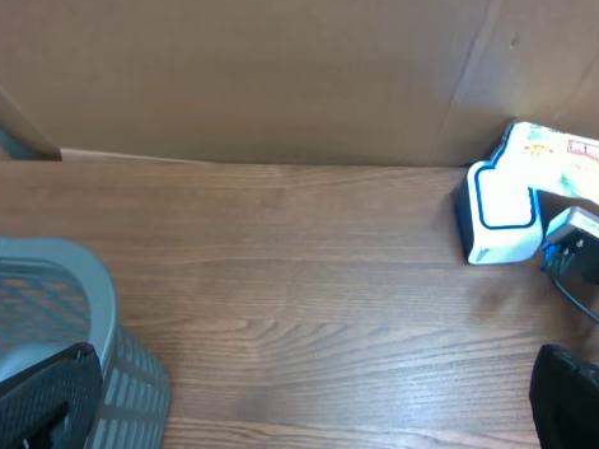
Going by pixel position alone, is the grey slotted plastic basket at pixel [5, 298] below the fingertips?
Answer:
no
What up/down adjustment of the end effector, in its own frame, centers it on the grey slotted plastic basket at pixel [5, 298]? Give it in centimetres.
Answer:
15.7 cm down
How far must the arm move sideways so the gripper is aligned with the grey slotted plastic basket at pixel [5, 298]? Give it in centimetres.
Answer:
27.7 cm to the left
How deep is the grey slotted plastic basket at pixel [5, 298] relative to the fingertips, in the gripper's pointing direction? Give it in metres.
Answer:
~0.234 m
